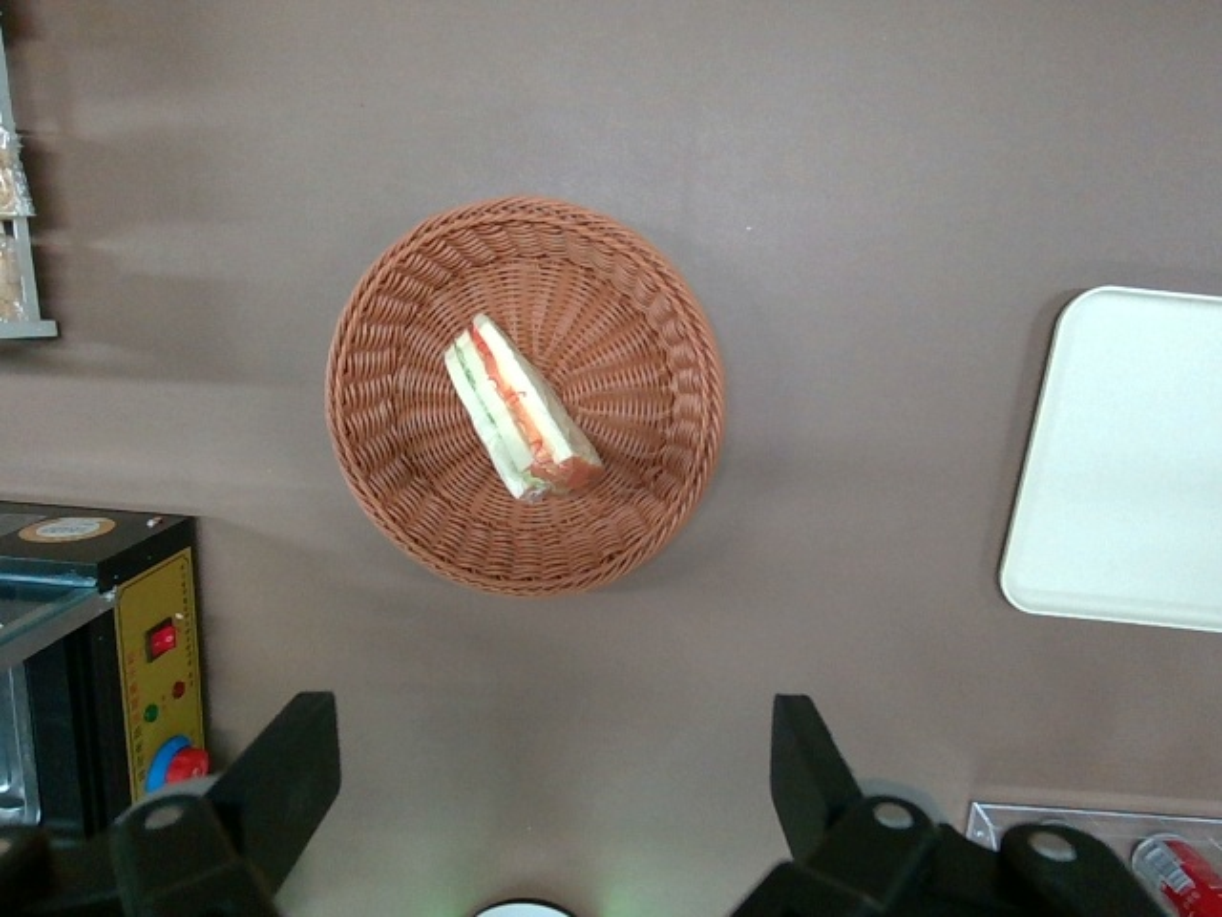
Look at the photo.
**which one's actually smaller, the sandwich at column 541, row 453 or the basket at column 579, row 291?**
sandwich

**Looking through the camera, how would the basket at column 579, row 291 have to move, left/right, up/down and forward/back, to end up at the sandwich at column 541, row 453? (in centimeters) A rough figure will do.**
left: 2 / down: 12 / back: 8

